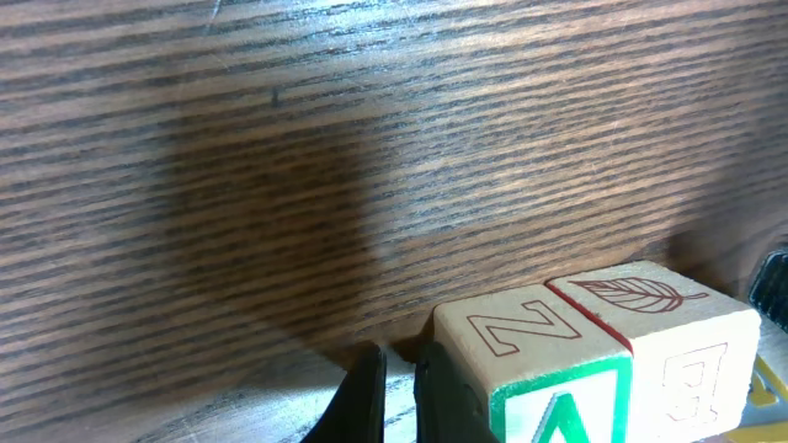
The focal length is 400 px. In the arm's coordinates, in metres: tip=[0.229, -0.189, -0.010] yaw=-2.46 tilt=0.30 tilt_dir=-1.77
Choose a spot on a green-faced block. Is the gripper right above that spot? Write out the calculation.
Green-faced block: at (536, 369)
Spot straight below the gripper: (390, 358)
Gap right in the image: about 0.020 m
Gap up in the image: about 0.013 m (measured parallel to the ground, though from here the point appears below the landing spot)
Image right, in the arm's axes = (cos(yaw), sin(yaw)) = (cos(-2.46), sin(-2.46)) = (-0.777, -0.630)
Image up, in the arm's axes = (-sin(yaw), cos(yaw)) = (0.630, -0.777)
Move = gap right * image right + gap up * image up = 0.020 * (-0.777, -0.630) + 0.013 * (0.630, -0.777) = (-0.007, -0.023) m
Target = tip + move = (0.229, -0.189) + (-0.007, -0.023) = (0.222, -0.212) m
Length of the move = sqrt((-0.007)^2 + (-0.023)^2) = 0.024 m
Lined up (within 0.02 m)? 0.024 >= 0.02, so no
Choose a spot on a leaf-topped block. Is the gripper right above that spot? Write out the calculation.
Leaf-topped block: at (659, 339)
Spot straight below the gripper: (390, 358)
Gap right in the image: about 0.046 m
Gap up in the image: about 0.017 m
Image right, in the arm's axes = (cos(yaw), sin(yaw)) = (cos(-2.46), sin(-2.46)) = (-0.777, -0.630)
Image up, in the arm's axes = (-sin(yaw), cos(yaw)) = (0.630, -0.777)
Move = gap right * image right + gap up * image up = 0.046 * (-0.777, -0.630) + 0.017 * (0.630, -0.777) = (-0.025, -0.042) m
Target = tip + move = (0.229, -0.189) + (-0.025, -0.042) = (0.204, -0.231) m
Length of the move = sqrt((-0.025)^2 + (-0.042)^2) = 0.049 m
Lined up (within 0.02 m)? 0.049 >= 0.02, so no
